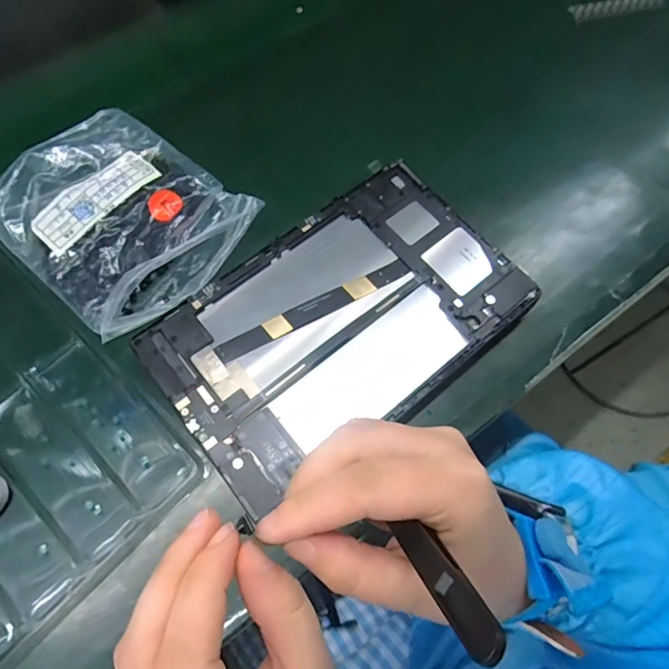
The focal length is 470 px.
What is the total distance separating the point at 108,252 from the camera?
0.34 meters

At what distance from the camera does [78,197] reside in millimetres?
349

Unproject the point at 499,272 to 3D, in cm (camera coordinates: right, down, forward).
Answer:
(11.5, -4.4, 32.6)

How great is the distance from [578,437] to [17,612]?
1044 millimetres

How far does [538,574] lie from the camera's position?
186mm

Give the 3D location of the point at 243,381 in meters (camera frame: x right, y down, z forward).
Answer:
(-0.057, 0.030, 0.294)

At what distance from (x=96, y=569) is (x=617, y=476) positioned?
0.30m

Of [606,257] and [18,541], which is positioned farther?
[606,257]

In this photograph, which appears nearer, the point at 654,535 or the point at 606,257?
the point at 654,535

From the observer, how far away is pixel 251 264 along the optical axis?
324mm

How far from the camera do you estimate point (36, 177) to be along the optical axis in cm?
35.4

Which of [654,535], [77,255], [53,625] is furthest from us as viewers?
[77,255]

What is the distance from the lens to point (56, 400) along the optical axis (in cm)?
31.1

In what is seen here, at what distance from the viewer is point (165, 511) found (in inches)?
11.33

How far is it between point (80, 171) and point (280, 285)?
19.0 cm

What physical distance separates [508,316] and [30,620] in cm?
34.4

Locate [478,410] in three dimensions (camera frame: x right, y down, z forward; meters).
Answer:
(0.097, 0.052, 0.317)

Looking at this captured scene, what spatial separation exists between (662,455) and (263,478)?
1074 millimetres

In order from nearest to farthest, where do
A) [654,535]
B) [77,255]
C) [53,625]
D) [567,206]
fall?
[654,535]
[53,625]
[77,255]
[567,206]

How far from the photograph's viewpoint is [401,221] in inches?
13.38

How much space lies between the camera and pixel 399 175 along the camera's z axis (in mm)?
356

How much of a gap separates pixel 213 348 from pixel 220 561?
0.18 m

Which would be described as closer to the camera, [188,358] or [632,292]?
[188,358]
